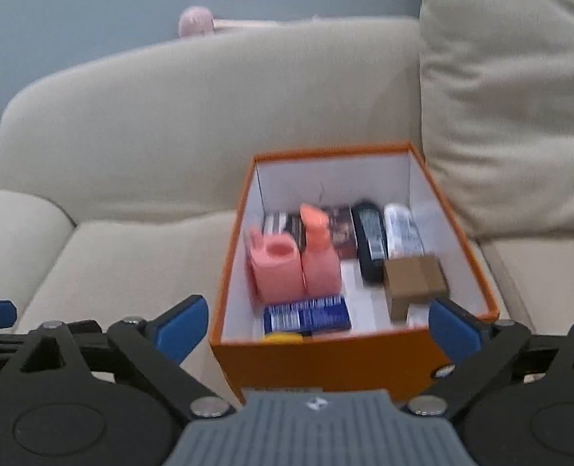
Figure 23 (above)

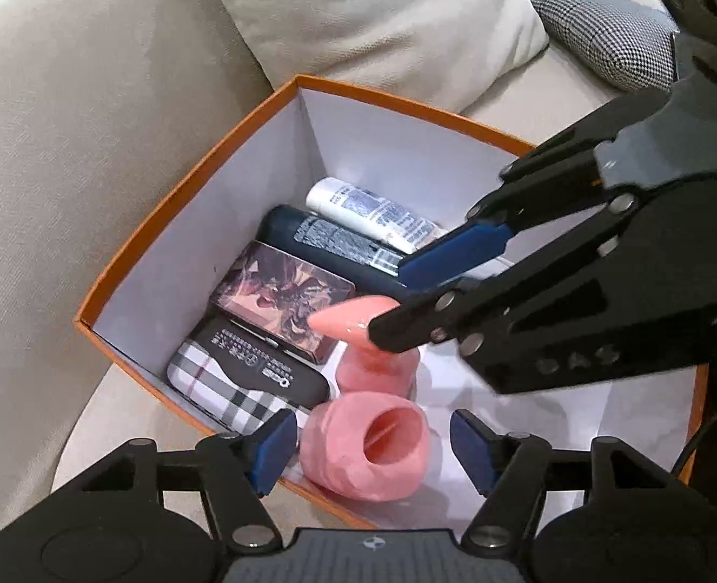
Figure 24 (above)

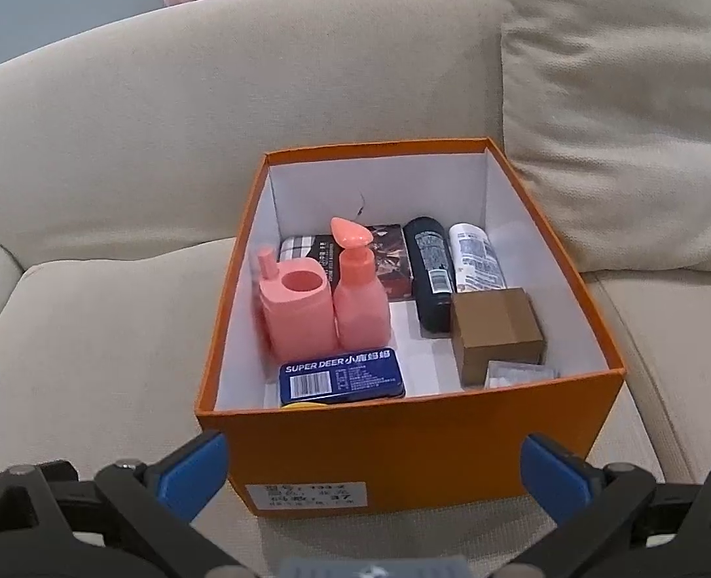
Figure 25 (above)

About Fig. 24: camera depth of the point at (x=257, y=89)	34 cm
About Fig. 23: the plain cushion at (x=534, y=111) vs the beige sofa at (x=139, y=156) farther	the beige sofa
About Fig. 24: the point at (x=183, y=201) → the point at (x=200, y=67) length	16 cm
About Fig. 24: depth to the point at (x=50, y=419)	25 cm
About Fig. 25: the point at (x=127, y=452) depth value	32 cm
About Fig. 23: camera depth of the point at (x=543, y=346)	7 cm
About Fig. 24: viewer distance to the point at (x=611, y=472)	7 cm
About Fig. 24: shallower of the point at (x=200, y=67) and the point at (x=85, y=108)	the point at (x=85, y=108)
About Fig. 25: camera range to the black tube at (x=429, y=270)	39 cm
